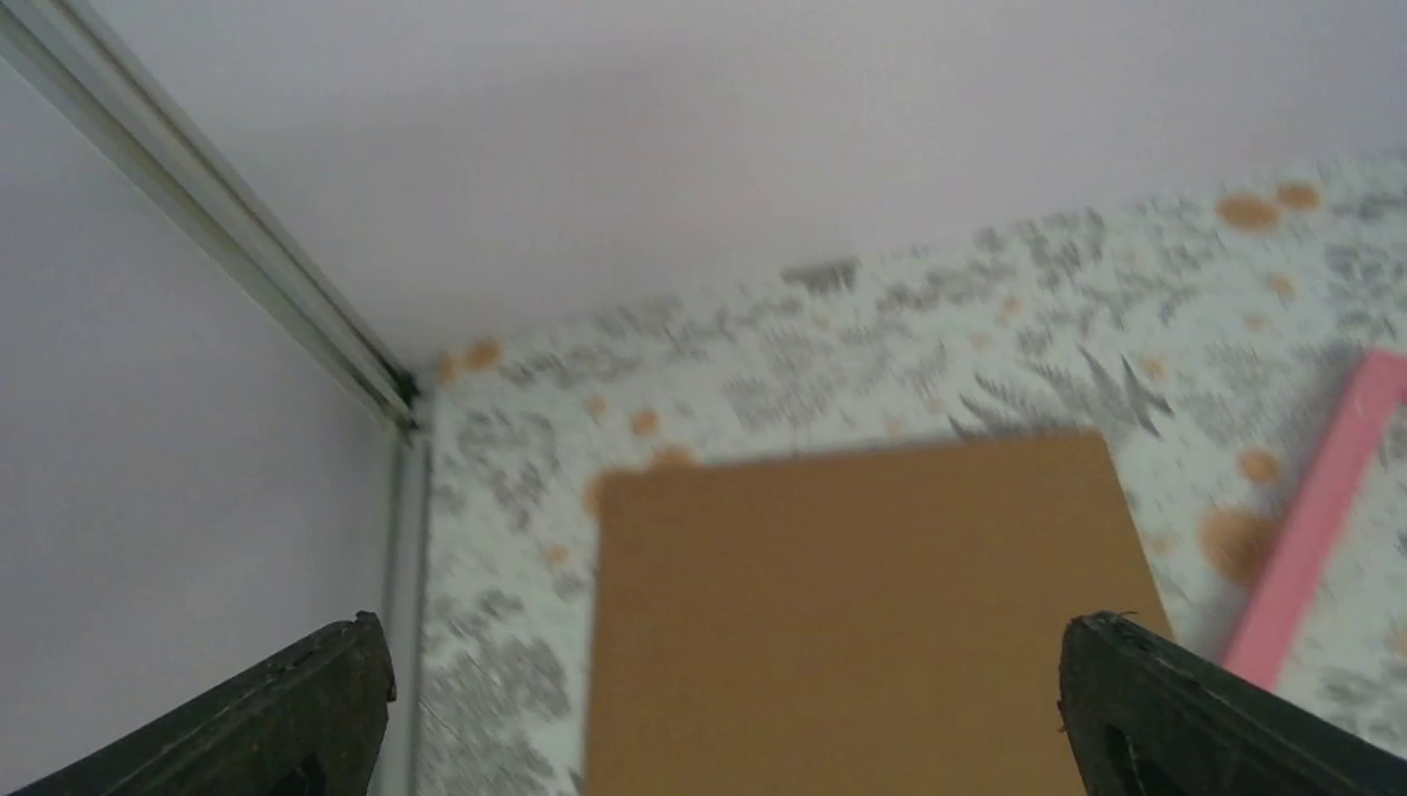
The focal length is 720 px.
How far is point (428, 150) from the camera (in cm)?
40.7
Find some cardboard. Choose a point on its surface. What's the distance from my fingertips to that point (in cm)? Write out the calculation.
Where the fingertips would meet: pixel (720, 655), depth ≈ 9.5 cm
Cardboard: pixel (842, 596), depth ≈ 40.7 cm
Forward = object depth - fingertip depth = 40.7 - 9.5 = 31.2 cm
Right of the fingertips ≈ 7.5 cm
Down from the fingertips ≈ 7.9 cm
Total distance = sqrt(forward^2 + right^2 + down^2) = sqrt(31.2^2 + 7.5^2 + 7.9^2) = 33.0 cm
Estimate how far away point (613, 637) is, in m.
0.41
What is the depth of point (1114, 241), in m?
0.52
